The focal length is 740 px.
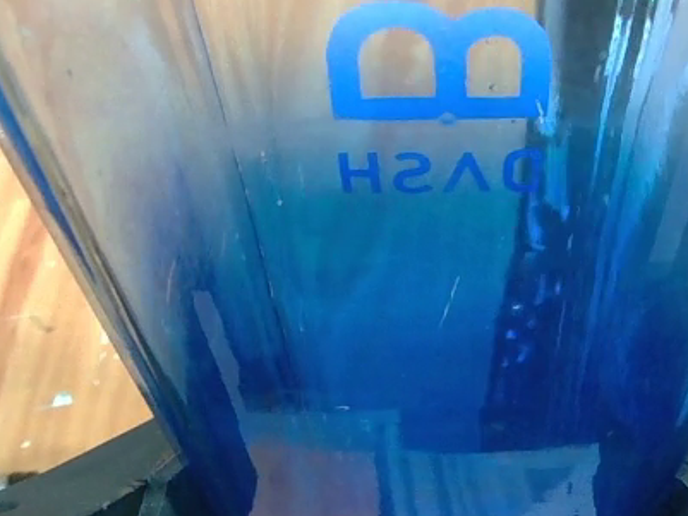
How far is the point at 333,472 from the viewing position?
0.087 m

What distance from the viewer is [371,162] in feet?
0.199

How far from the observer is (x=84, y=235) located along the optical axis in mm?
70

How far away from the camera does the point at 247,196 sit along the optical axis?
6.4 centimetres

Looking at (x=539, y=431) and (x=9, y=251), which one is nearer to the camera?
(x=539, y=431)

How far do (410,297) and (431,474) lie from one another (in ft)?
0.091

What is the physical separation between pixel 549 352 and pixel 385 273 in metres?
0.019

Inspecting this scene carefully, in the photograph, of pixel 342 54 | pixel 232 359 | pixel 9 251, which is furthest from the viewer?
pixel 9 251

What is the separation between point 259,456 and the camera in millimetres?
87

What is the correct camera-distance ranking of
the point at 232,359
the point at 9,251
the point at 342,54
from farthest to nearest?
1. the point at 9,251
2. the point at 232,359
3. the point at 342,54

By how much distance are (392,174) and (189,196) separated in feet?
0.057

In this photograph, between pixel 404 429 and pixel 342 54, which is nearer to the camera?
pixel 342 54

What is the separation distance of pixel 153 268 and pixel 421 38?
33 mm

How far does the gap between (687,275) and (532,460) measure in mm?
30

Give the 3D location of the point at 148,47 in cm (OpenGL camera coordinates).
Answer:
(-1.4, 1.6, -5.8)

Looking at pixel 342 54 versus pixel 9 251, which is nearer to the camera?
pixel 342 54

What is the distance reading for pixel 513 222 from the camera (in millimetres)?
63

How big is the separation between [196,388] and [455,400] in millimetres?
27

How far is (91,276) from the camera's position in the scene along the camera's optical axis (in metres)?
0.074

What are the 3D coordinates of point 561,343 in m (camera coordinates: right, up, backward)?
(0.021, -0.008, -0.070)

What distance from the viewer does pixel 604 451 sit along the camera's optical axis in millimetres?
81

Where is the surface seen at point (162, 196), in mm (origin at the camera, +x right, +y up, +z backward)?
(-15, 5, -65)

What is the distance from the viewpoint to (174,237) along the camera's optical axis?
68mm
